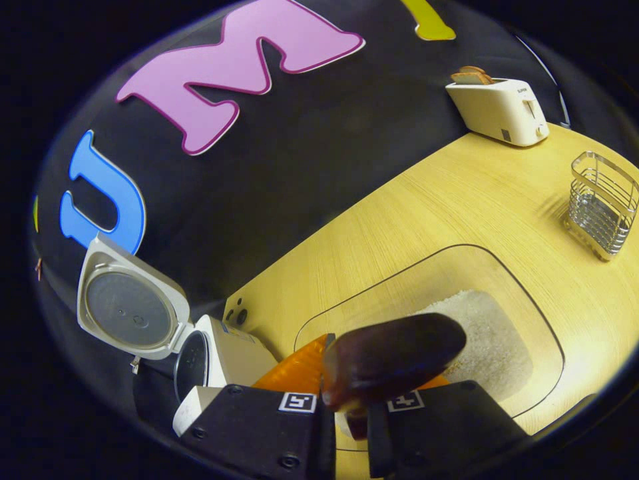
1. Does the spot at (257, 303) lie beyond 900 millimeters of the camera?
No.
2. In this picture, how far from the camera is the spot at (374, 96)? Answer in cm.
Depth: 29.3 centimeters.
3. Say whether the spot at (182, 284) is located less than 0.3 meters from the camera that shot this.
No.
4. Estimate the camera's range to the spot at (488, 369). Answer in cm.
The camera is 11.2 centimeters from the spot at (488, 369).
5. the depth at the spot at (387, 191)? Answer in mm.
462 millimeters, roughly.
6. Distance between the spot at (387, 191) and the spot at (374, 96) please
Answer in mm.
Roughly 244 millimeters.
